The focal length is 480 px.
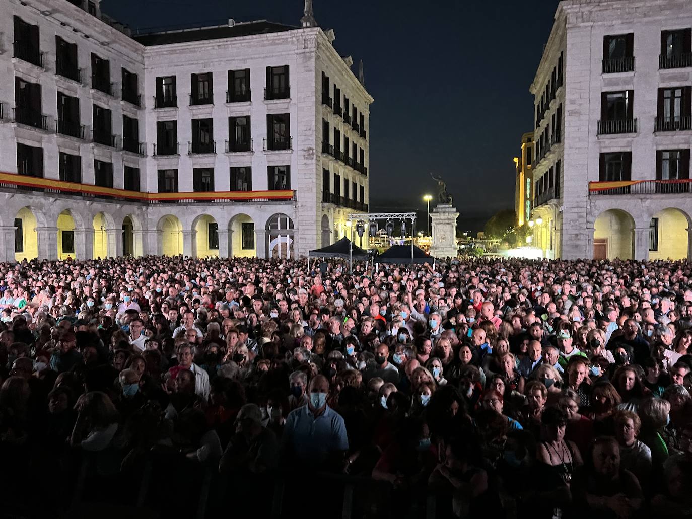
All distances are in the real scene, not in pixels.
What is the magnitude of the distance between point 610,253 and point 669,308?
83.3 ft

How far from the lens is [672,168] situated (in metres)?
28.3

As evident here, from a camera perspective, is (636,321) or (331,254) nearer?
(636,321)

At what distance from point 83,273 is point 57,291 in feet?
15.2

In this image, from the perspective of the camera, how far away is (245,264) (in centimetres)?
2373

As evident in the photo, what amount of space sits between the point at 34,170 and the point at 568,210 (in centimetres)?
3185

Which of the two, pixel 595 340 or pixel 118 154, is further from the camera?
pixel 118 154

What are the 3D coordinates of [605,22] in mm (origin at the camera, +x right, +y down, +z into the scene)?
(14799, -13519, 27641)

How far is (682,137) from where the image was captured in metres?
27.8

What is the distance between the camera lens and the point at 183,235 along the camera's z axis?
37719 millimetres

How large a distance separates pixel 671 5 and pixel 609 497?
3265cm

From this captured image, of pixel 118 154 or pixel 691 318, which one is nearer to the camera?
pixel 691 318

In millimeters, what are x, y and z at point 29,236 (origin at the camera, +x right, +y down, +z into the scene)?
(-20539, -1473, 31453)

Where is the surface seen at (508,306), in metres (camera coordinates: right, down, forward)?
(3.64, 1.06, 10.84)

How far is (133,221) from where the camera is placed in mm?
36094

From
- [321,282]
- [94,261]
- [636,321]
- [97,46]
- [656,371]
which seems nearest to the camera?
[656,371]

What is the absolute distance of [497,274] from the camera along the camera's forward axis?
1842cm

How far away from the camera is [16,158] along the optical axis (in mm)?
27266

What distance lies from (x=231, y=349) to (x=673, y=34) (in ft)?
105

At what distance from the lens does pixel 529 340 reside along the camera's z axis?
23.2 feet

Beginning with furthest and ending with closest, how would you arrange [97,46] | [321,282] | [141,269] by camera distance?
[97,46]
[141,269]
[321,282]

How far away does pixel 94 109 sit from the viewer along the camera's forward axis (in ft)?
108

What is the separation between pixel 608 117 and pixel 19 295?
3026 centimetres
